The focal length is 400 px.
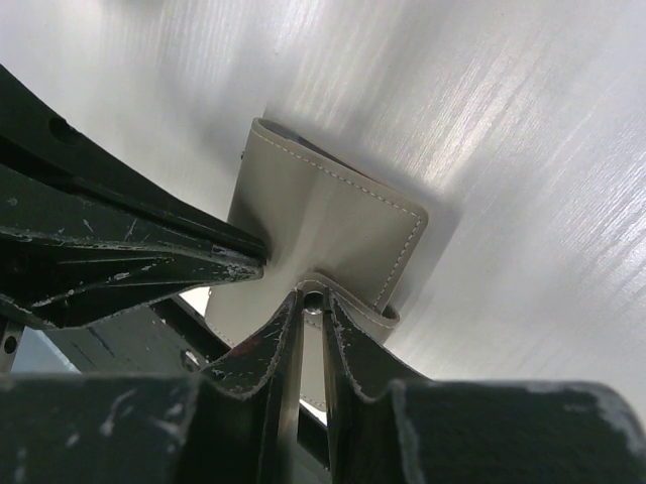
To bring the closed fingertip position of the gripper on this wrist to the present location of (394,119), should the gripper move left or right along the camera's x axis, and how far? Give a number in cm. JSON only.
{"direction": "right", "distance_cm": 2.8}

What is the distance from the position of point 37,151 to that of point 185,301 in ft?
0.46

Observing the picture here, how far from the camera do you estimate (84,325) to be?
14.9cm

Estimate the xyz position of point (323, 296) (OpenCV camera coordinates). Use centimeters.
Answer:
(0.0, 1.8, 13.9)

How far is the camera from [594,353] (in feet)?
0.41

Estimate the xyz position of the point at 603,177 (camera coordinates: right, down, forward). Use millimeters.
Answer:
(79, -19, 111)

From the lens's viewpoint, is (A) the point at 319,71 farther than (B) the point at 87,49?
No

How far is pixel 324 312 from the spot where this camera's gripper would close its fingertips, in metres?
0.02

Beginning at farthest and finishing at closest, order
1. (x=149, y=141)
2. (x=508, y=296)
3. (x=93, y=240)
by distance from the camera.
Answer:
(x=149, y=141) → (x=508, y=296) → (x=93, y=240)

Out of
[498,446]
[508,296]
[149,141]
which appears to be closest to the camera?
[498,446]

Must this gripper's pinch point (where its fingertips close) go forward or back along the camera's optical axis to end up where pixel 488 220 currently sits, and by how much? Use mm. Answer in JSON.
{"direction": "back", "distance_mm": 19}

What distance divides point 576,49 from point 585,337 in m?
0.09

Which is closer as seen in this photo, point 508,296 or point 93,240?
point 93,240

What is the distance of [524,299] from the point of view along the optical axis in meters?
0.13

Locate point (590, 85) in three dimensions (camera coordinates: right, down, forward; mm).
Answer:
(73, -44, 106)

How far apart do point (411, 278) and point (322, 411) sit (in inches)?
3.00

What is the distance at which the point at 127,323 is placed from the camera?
0.846ft

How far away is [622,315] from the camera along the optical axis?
0.12m

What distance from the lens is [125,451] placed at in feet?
0.10

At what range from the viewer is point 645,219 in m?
0.11

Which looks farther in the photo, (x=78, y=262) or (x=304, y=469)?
(x=304, y=469)

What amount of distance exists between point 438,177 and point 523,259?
38 millimetres

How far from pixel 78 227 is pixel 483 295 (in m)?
0.13

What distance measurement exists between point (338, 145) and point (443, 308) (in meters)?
0.07

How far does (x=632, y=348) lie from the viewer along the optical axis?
119 mm

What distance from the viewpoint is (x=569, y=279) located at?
12.3 centimetres

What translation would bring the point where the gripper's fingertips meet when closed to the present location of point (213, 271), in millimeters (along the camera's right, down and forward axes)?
(-38, -10, 1)
